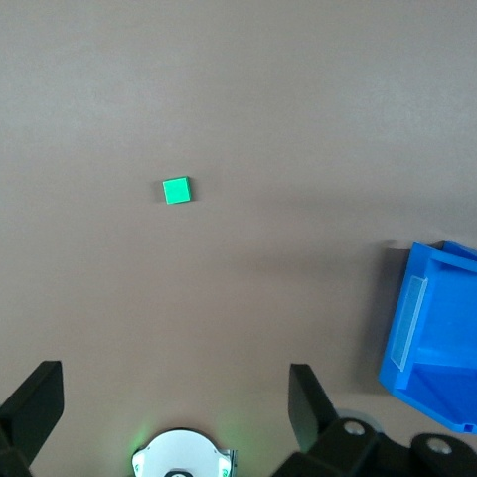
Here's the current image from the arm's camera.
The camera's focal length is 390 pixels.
Query: Give the up/down error between the gripper's forward axis and the green cube, measured in the wrist camera view.
Result: In the eye-in-hand camera, the up/down gap between the gripper's aim and the green cube is 104 mm up.
Query: How far ahead of your fingertips is the green cube, counting only the way the gripper faces?
Result: In the gripper's forward direction, the gap from the tips to the green cube measures 429 mm.
